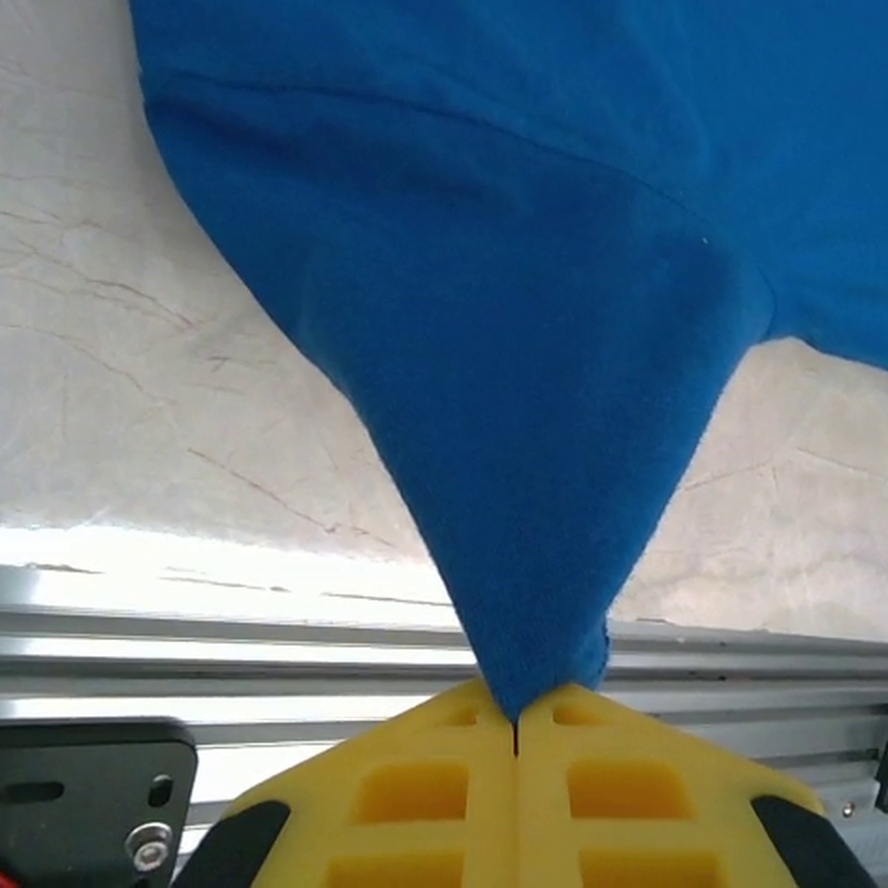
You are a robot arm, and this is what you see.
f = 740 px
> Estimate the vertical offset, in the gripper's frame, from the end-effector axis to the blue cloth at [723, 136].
5.3 cm up.
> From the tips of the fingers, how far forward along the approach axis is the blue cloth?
22.9 cm.
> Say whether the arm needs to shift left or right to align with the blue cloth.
Right.
